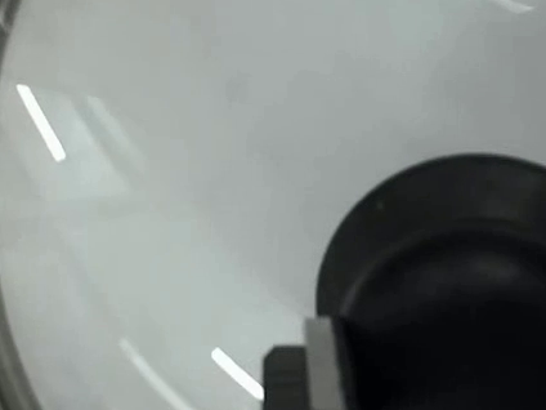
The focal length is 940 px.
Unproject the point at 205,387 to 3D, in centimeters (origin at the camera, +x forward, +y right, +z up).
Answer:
(23.2, -1.7, -4.5)

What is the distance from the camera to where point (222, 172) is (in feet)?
0.711

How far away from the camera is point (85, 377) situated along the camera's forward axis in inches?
9.47

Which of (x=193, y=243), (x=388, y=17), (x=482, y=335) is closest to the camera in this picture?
(x=482, y=335)

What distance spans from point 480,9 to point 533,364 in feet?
0.256

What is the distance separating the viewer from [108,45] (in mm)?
216

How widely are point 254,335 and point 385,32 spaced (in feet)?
0.253

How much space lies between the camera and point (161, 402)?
23.6 centimetres

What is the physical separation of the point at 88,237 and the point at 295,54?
0.068 metres

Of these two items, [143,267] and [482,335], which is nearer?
[482,335]

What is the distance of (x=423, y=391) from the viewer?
15.7 centimetres

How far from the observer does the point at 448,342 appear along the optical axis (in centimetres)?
15.4

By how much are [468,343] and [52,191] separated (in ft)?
0.379

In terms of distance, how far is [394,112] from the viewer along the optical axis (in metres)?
0.204

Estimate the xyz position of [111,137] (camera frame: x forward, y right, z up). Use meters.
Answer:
(0.221, -0.037, 0.015)

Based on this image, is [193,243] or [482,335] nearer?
[482,335]

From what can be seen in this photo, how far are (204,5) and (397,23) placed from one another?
4.2cm

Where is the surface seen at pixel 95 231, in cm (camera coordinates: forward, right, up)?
(22.8, -4.2, -0.7)

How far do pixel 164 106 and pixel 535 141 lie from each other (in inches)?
3.23

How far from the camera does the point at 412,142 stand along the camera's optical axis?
0.672 ft

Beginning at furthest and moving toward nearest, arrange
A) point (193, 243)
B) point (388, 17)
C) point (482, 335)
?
point (193, 243) > point (388, 17) > point (482, 335)

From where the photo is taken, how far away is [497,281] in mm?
152
